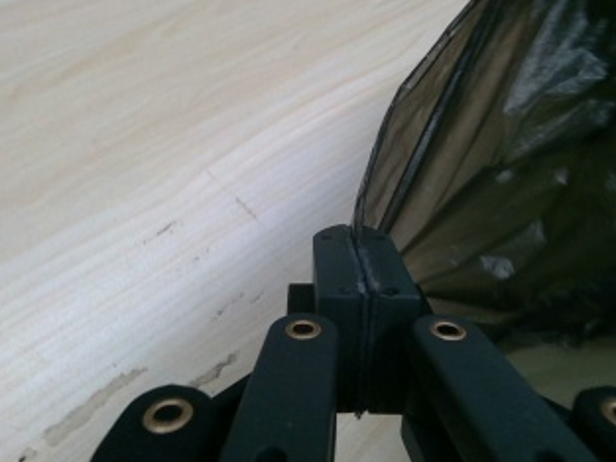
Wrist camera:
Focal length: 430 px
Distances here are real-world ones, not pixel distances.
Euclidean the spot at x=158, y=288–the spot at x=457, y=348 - 18.6 centimeters.
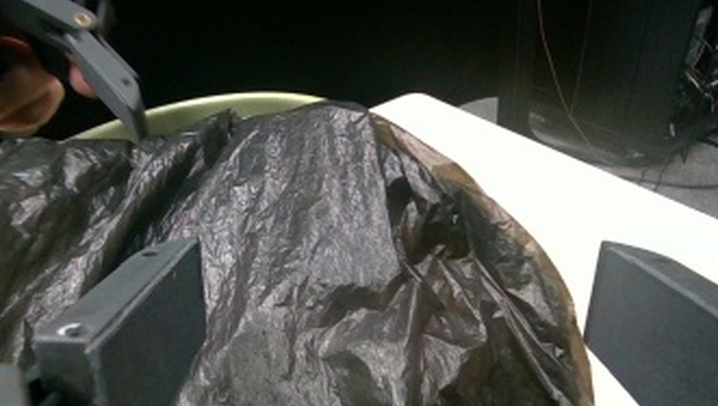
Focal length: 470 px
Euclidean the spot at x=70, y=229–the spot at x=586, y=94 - 172.6 centimeters.
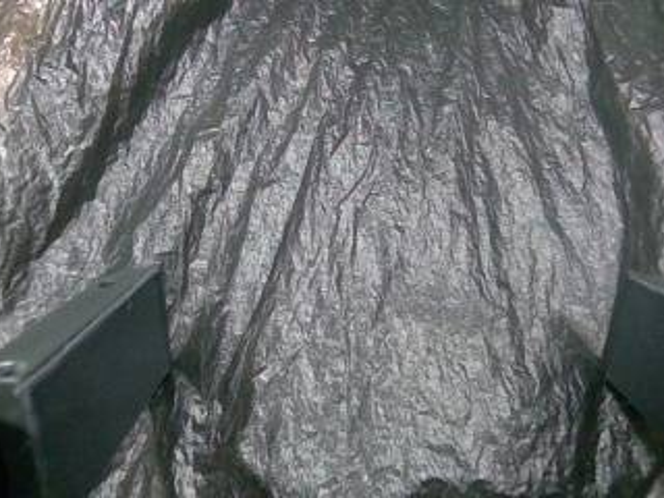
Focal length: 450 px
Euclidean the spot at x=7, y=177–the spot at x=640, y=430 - 14.4 centimeters.
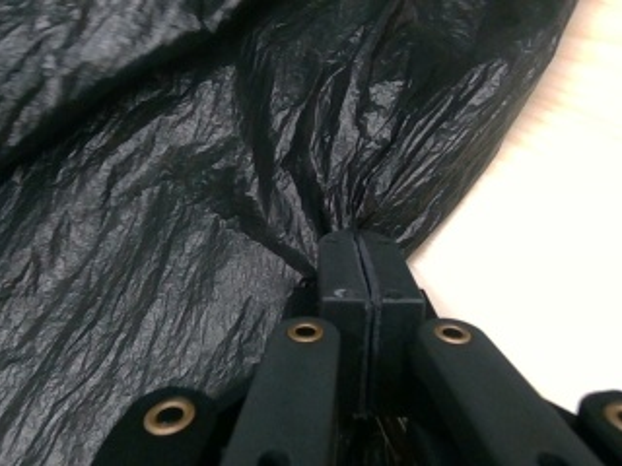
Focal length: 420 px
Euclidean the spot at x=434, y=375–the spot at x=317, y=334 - 2.0 centimeters.
